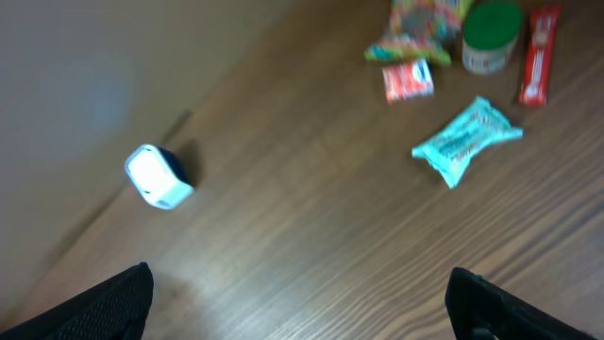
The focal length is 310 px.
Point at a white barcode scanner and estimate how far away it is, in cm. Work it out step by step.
Position in the image: (154, 168)
Edges: (139, 148), (179, 204)
Size in pixels = √((179 - 139)² + (204 - 148)²) = 69 px
Actual size ≈ 14.6 cm
Depth = focal length × actual size / size in pixels = 310 × 14.6 / 69 = 65.6 cm
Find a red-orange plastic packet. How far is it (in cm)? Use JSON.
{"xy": [544, 15], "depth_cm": 44.4}
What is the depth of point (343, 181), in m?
0.533
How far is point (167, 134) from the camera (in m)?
0.748
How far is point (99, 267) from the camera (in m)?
0.738
